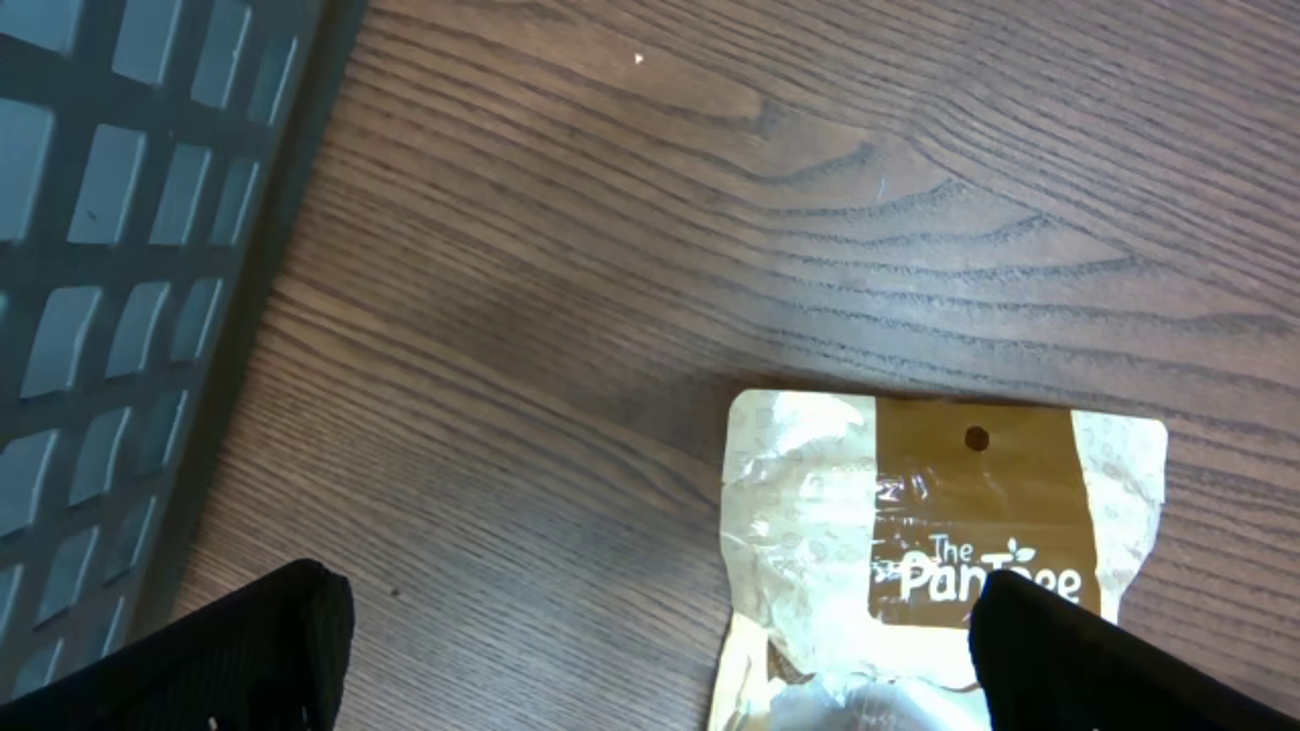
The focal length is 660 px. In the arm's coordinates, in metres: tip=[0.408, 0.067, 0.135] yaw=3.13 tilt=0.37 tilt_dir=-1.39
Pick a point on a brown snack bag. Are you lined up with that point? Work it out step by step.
Brown snack bag: pixel (896, 496)
Spot straight below the gripper: (678, 424)
Error right in the image ≈ 0.064 m
Error up in the image ≈ -0.011 m
Image right, in the arm's axes = (cos(yaw), sin(yaw)) = (cos(3.13), sin(3.13)) = (-1.000, 0.012)
Image up, in the arm's axes = (-sin(yaw), cos(yaw)) = (-0.012, -1.000)
Move = error right × image right + error up × image up = 0.064 × (-1.000, 0.012) + (-0.011) × (-0.012, -1.000) = (-0.064, 0.012) m
Goal = tip + move = (0.408, 0.067) + (-0.064, 0.012) = (0.344, 0.079) m
Length of the move = √((-0.064)² + 0.012²) = 0.065 m
Lined up (within 0.02 m)? 0.065 ≥ 0.02, so no
